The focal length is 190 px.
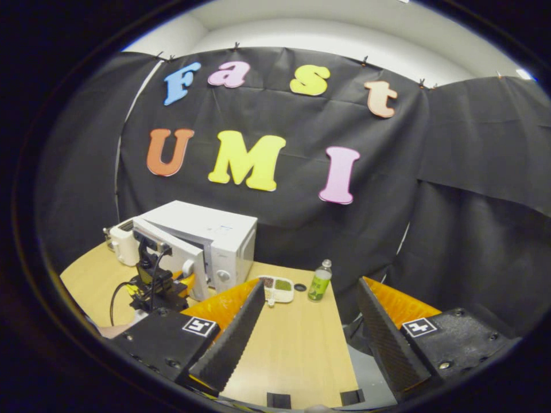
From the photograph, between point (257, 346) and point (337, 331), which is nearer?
point (257, 346)

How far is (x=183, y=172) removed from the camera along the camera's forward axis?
93.0cm

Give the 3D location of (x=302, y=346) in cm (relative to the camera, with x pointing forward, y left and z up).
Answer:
(42.0, -6.6, -47.9)

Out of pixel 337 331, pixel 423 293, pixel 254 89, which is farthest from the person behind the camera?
pixel 254 89

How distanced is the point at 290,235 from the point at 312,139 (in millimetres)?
548

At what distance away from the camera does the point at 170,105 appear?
0.80 m

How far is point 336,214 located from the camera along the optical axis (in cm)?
89.6

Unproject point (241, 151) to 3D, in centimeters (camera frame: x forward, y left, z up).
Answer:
(88.8, 17.2, 31.0)

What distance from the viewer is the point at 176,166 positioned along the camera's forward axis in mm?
909

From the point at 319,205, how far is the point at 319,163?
0.23 metres

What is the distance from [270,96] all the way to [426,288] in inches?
51.02

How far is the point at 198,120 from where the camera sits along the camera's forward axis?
2.845ft

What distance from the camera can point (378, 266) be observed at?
92.4cm

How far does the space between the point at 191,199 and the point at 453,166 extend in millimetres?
1297

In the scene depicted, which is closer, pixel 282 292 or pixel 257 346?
pixel 257 346

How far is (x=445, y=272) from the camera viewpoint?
1.693 ft

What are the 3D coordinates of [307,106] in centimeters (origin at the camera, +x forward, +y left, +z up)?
(78.1, -13.4, 54.5)

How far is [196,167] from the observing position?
935mm

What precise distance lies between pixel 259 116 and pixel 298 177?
396 millimetres

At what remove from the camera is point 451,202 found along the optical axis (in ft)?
1.82

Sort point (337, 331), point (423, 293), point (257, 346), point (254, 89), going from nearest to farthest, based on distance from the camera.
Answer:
point (257, 346)
point (337, 331)
point (423, 293)
point (254, 89)

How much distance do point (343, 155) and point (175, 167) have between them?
86.3 centimetres
